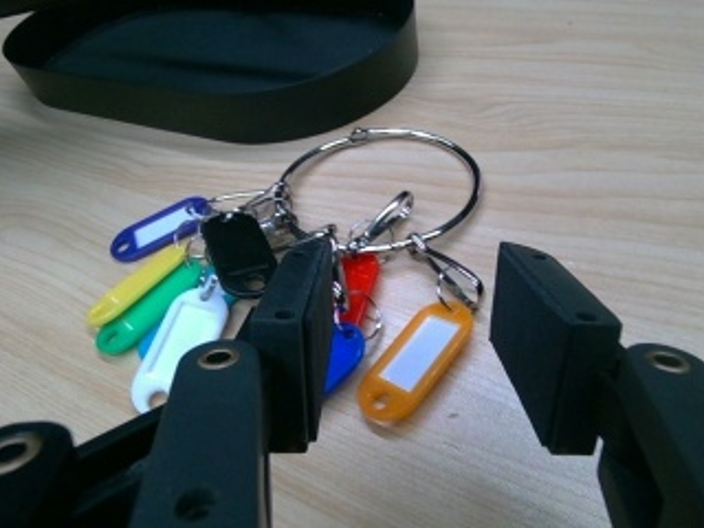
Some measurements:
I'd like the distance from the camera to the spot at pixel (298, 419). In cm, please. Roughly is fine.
Close to 8 cm.
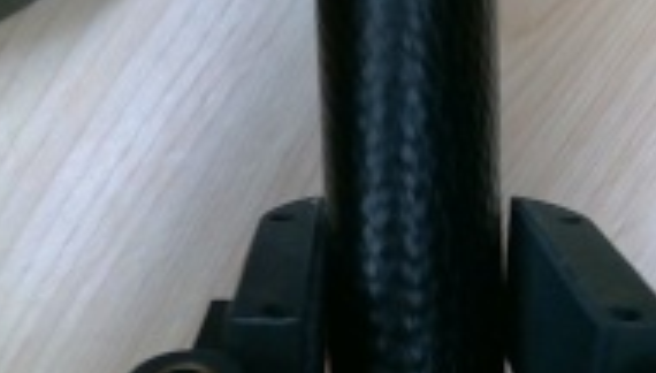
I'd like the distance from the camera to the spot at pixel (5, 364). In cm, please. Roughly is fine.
Close to 18 cm.
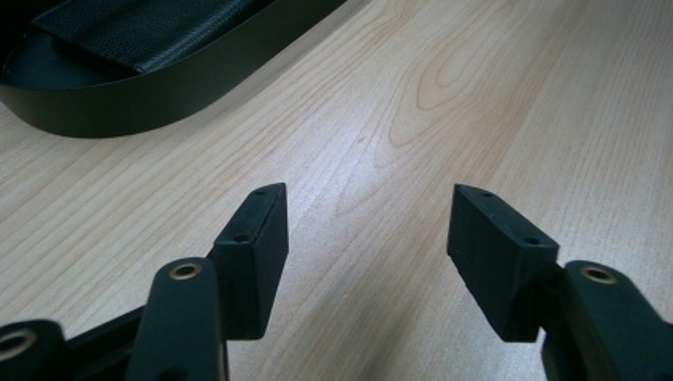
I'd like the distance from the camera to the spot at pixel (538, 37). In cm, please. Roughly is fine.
Close to 21 cm.
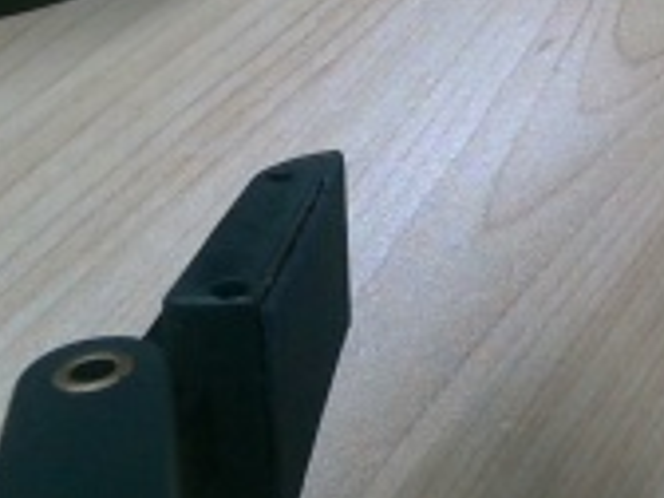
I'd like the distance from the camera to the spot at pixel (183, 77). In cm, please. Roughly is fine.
Close to 17 cm.
